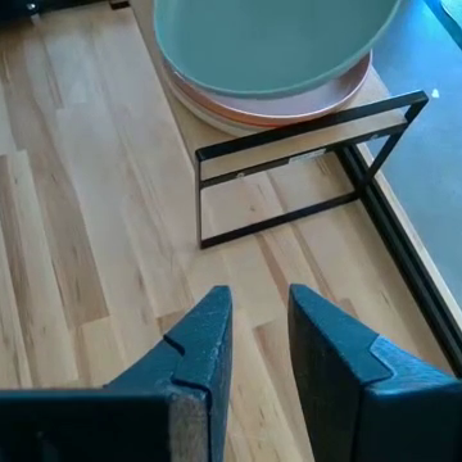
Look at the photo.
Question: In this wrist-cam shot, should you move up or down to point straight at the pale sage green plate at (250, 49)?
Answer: up

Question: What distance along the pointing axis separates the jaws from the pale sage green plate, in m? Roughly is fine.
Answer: about 0.29 metres

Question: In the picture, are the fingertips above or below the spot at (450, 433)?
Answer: above

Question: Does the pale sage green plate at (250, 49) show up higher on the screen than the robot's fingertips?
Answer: yes

